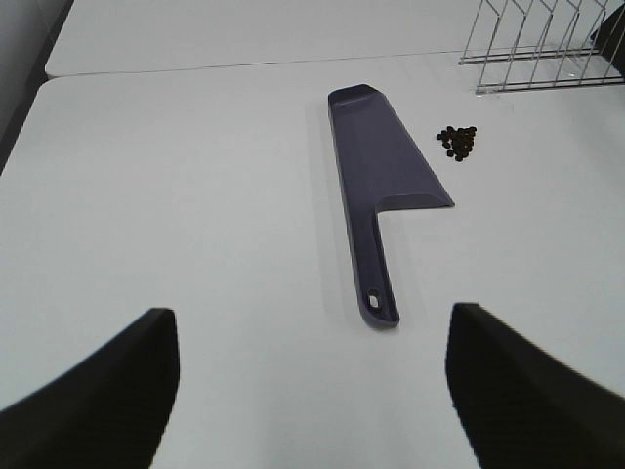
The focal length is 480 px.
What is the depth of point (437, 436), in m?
0.35
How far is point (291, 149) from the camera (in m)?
0.56
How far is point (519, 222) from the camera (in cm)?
48.7
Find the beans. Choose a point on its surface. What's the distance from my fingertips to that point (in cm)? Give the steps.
Where the fingertips would meet: pixel (310, 340), depth ≈ 12.1 cm
Beans: pixel (457, 141), depth ≈ 56.8 cm
Forward = object depth - fingertip depth = 56.8 - 12.1 = 44.7 cm
Right of the fingertips ≈ 17.2 cm
Down from the fingertips ≈ -11.6 cm
Total distance = √(forward² + right² + down²) = √(44.7² + 17.2² + (-11.6)²) = 49.3 cm
